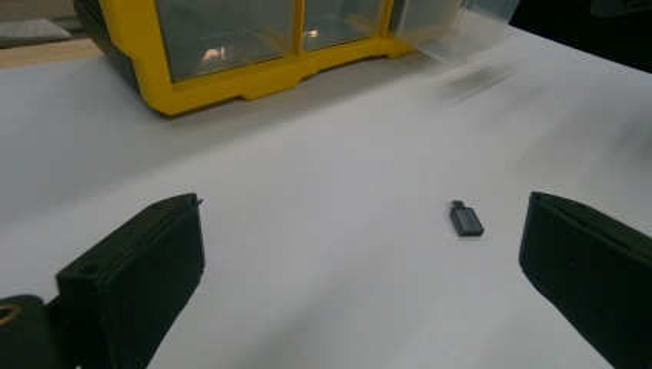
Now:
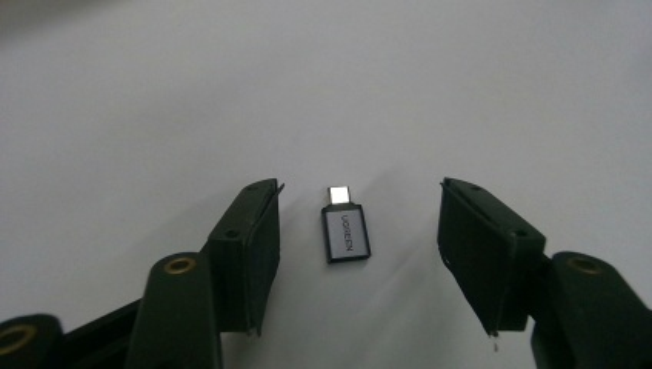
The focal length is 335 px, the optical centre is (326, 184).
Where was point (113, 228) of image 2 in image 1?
[344, 212]
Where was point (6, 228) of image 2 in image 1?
[293, 207]
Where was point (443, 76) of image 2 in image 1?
[497, 154]
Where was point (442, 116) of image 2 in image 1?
[502, 173]
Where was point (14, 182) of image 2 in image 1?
[289, 188]
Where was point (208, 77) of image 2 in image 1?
[370, 148]
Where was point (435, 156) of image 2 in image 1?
[504, 192]
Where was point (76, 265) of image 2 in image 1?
[331, 226]
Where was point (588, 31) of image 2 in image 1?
[577, 136]
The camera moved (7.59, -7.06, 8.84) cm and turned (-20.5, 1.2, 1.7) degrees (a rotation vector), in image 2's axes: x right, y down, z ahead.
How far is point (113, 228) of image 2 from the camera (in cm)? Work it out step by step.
Match in image 1: (344, 212)
Lens distortion: small
Corrected for the turn = (344, 212) rotated by (20.5, -1.2, -1.7) degrees = (336, 89)
Parallax in x = 336 - 113 = 223 px
Pixels from centre = 336 - 326 = 10 px
Depth = (focal length * move right - pixels from centre * move ahead) / parallax = (335 * 7.59 - 10 * 8.84) / 223 = (2542.65 - 88.4) / 223 = 2454.25 / 223 = 11.0 cm
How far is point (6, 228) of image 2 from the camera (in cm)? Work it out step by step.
Match in image 1: (293, 207)
Lens distortion: small
Corrected for the turn = (293, 207) rotated by (20.5, -1.2, -1.7) degrees = (283, 85)
Parallax in x = 283 - 6 = 277 px
Pixels from centre = 283 - 326 = -43 px
Depth = (focal length * move right - pixels from centre * move ahead) / parallax = (335 * 7.59 - (-43) * 8.84) / 277 = (2542.65 - (-380.12)) / 277 = 2922.77 / 277 = 10.6 cm
